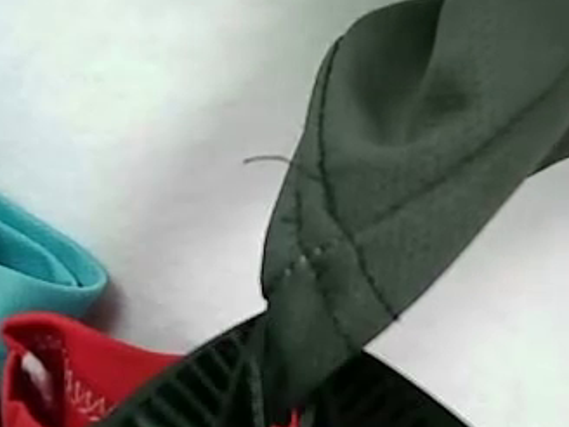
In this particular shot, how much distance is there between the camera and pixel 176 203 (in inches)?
7.38

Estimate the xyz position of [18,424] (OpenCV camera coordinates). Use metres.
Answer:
(-0.049, 0.039, 0.149)

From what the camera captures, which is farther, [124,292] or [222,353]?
[124,292]

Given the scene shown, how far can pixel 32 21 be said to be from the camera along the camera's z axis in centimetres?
17.6

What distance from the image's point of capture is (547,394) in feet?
0.646

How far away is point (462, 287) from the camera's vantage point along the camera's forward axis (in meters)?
0.189

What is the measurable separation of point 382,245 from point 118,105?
0.090 meters

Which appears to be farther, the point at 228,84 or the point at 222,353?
the point at 228,84

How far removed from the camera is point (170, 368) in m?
0.116

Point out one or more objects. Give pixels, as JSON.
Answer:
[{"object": "dark shirt", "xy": [474, 106]}]

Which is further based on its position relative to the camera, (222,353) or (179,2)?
(179,2)

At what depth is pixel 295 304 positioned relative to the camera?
4.76 inches

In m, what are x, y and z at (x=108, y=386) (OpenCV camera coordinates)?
(-0.034, 0.033, 0.153)

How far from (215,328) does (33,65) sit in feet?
0.246

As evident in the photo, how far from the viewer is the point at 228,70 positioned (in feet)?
0.576

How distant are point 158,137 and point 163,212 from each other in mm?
18

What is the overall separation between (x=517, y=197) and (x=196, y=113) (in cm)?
7.6

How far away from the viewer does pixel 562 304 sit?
0.614 feet
